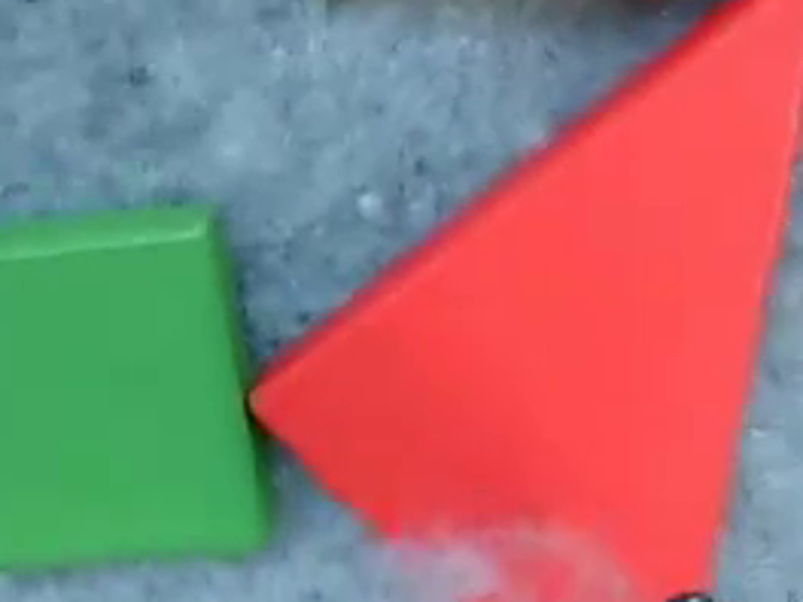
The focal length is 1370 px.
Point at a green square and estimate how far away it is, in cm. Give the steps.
Pixel: (59, 390)
Edges: (39, 220), (73, 565)
Size in pixels = √((73 - 39)² + (565 - 220)²) = 347 px
Physical size ≈ 3.5 cm
Distance = focal length × physical size / size in pixels = 1370 × 3.5 / 347 = 13.8 cm
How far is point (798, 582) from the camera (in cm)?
15.1
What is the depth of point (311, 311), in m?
0.137
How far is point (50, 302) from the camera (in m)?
0.127
